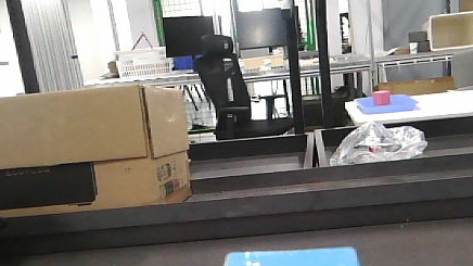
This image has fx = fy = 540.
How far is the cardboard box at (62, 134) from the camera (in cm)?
96.9
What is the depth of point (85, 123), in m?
0.941
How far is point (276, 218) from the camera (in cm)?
94.7
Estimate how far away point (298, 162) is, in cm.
162.6
